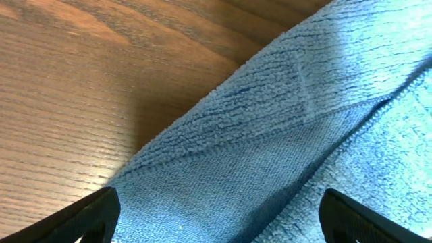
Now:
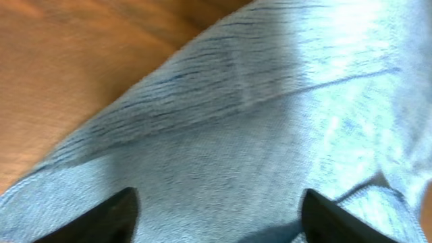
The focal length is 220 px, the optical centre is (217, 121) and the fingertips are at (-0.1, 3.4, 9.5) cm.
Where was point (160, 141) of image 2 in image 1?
[225, 151]
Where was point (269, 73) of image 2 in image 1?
[333, 83]
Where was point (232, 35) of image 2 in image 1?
[295, 47]
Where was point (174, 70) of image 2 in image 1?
[238, 84]
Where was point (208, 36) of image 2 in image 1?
[272, 49]
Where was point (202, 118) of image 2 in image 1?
[267, 130]
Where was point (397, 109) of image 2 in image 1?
out of view
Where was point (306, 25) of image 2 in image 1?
[371, 32]
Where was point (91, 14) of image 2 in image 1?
[167, 38]
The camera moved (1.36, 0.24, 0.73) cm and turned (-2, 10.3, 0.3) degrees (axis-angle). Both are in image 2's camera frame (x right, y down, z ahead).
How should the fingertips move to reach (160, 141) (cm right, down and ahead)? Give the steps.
Same point in image 1: (225, 151)
Lens distortion: small
With the camera's turn undone = (225, 151) rotated by (2, -10.3, -0.3) degrees = (185, 144)
Shift in x = 185 - 160 = 25 px
Pixels from centre = 185 - 217 = -32 px
Depth = (focal length · move right - pixels from centre · move ahead) / shift = (220 · 1.36 - (-32) · 0.73) / 25 = (299.2 - (-23.36)) / 25 = 322.56 / 25 = 12.9 cm
Right of the camera = (x - centre x) · depth / focal length = (160 - 217) · 12.9 / 220 = -3.3 cm
Down from the camera = (y - centre y) · depth / focal length = (141 - 121) · 12.9 / 220 = 1.2 cm
From the fingertips = (right, down, depth) - fingertips = (-3.3, 1.2, 12.9) - (-0.1, 3.4, 9.5) = (-3.2, -2.2, 3.4) cm
Would the fingertips close on that exact spot? no
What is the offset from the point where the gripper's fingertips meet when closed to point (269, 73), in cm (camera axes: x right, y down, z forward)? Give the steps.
Same point in image 1: (333, 83)
Lens distortion: small
With the camera's turn undone = (333, 83) rotated by (2, -10.3, -0.3) degrees = (287, 78)
Shift in x = 287 - 269 = 18 px
Pixels from centre = 287 - 217 = 70 px
Depth = (focal length · move right - pixels from centre · move ahead) / shift = (220 · 1.36 - 70 · 0.73) / 18 = (299.2 - 51.1) / 18 = 248.1 / 18 = 13.8 cm
Right of the camera = (x - centre x) · depth / focal length = (269 - 217) · 13.8 / 220 = 3.3 cm
Down from the camera = (y - centre y) · depth / focal length = (73 - 121) · 13.8 / 220 = -3.0 cm
From the fingertips = (right, down, depth) - fingertips = (3.3, -3.0, 13.8) - (-0.1, 3.4, 9.5) = (3.4, -6.4, 4.3) cm
Would the fingertips close on that exact spot? no
